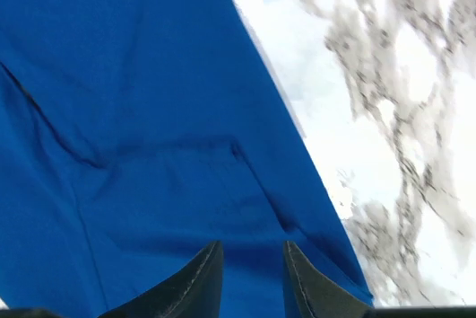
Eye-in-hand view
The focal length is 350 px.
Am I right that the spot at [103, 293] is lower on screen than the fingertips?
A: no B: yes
B
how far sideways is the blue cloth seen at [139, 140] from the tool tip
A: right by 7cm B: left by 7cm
B
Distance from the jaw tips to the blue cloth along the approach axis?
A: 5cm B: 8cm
B
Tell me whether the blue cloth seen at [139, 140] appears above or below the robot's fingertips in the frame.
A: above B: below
A
